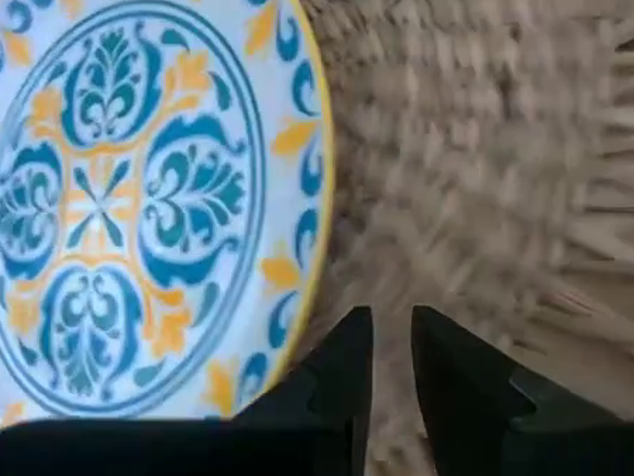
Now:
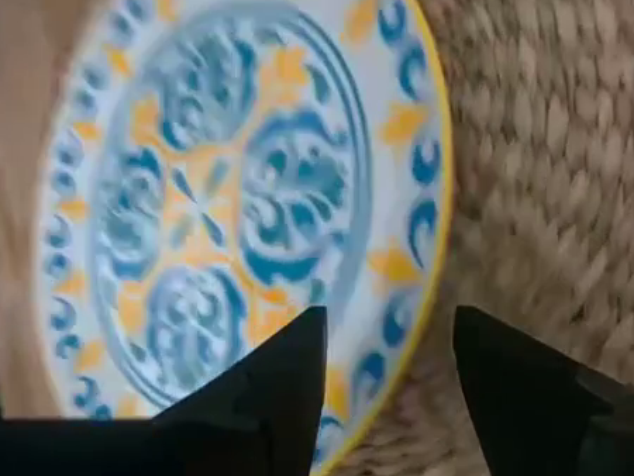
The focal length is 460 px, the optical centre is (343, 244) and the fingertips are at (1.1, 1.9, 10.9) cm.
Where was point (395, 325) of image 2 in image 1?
[278, 326]
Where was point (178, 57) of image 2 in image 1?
[82, 51]
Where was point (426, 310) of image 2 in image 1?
[304, 312]
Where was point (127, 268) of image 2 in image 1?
[20, 266]
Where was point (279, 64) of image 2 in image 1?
[183, 68]
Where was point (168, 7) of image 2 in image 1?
out of view
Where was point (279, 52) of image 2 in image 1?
[184, 57]
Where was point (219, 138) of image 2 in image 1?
[120, 138]
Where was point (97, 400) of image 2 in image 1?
out of view
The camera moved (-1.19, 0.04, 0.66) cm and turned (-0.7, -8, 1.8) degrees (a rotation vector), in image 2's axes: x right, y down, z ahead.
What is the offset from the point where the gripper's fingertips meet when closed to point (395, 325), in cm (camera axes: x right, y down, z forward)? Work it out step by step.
In image 1: (278, 326)
Lens distortion: small
Without the rotation = (278, 326) rotated by (0.7, 8, -1.8) degrees = (345, 320)
Disparity in x = 345 - 395 = -50 px
Pixels from centre = 345 - 343 = 2 px
Depth = (focal length * move right - pixels from centre * move ahead) / disparity = (460 * (-1.19) - 2 * 0.66) / (-50) = (-547.4 - 1.32) / (-50) = -548.72 / (-50) = 11.0 cm
Right of the camera = (x - centre x) * depth / focal length = (395 - 343) * 11.0 / 460 = 1.2 cm
Down from the camera = (y - centre y) * depth / focal length = (325 - 244) * 11.0 / 460 = 1.9 cm
From the fingertips = (right, down, depth) - fingertips = (1.2, 1.9, 11.0) - (1.1, 1.9, 10.9) = (0.1, 0.0, 0.1) cm
Between the fingers? yes
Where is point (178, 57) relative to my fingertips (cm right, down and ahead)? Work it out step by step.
In image 1: (82, 51)
Lens distortion: small
Without the rotation = (82, 51) rotated by (0.7, 8, -1.8) degrees = (155, 64)
Disparity in x = 155 - 178 = -23 px
Pixels from centre = 155 - 343 = -188 px
Depth = (focal length * move right - pixels from centre * move ahead) / disparity = (460 * (-1.19) - (-188) * 0.66) / (-23) = (-547.4 - (-124.08)) / (-23) = -423.32 / (-23) = 18.4 cm
Right of the camera ≈ -6.7 cm
Down from the camera ≈ -7.6 cm
From the fingertips = (right, down, depth) - fingertips = (-6.7, -7.6, 18.4) - (1.1, 1.9, 10.9) = (-7.8, -9.5, 7.5) cm
Between the fingers? no
